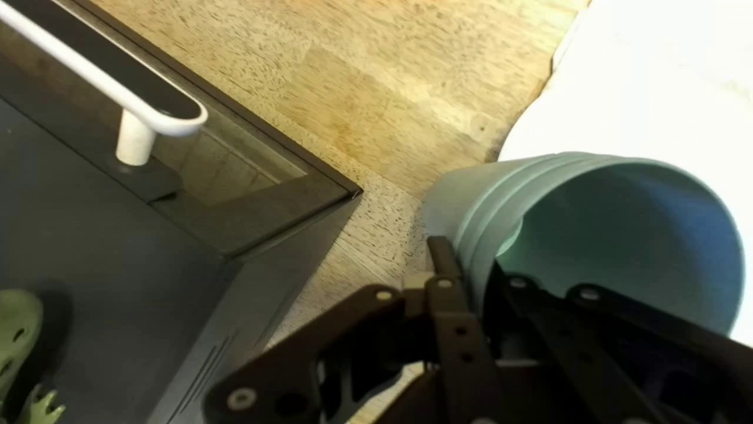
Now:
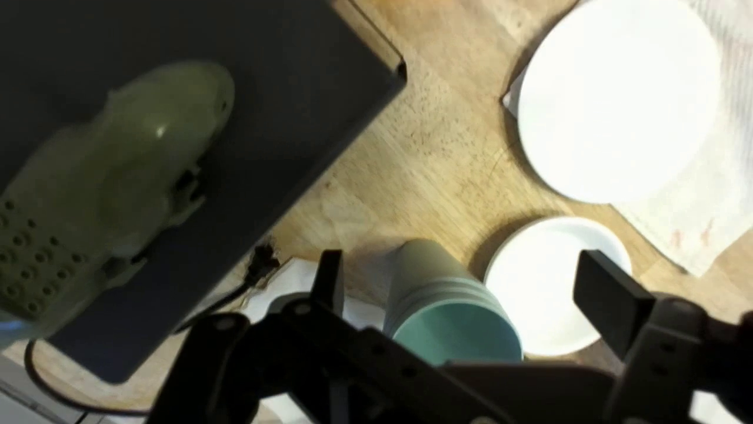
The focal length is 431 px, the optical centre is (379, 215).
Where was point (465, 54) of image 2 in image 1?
[431, 163]
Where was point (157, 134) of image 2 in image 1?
out of view
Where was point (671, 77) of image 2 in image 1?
[682, 141]
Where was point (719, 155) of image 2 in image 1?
out of view
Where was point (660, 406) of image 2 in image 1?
on the gripper
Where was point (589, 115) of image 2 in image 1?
hidden
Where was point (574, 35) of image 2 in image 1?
[543, 121]
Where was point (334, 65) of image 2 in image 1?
[158, 252]
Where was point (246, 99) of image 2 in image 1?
[86, 299]
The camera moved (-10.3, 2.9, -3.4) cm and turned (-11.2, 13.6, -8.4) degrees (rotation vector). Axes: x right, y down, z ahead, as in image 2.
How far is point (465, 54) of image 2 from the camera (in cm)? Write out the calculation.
Same point in image 1: (431, 163)
Lens distortion: small
Corrected for the turn = (431, 163) rotated by (11.2, -13.6, 8.4) degrees = (342, 75)
Disparity in x = 342 - 465 = -123 px
Pixels from centre = 342 - 379 = -37 px
Depth = (focal length · move right - pixels from centre · move ahead) / disparity = (431 · (-10.3) - (-37) · (-3.4)) / (-123) = (-4439.3 - 125.8) / (-123) = -4565.1 / (-123) = 37.1 cm
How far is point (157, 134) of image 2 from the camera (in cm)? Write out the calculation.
Same point in image 1: out of view, so can't triangulate
Estimated depth ≈ 13.3 cm
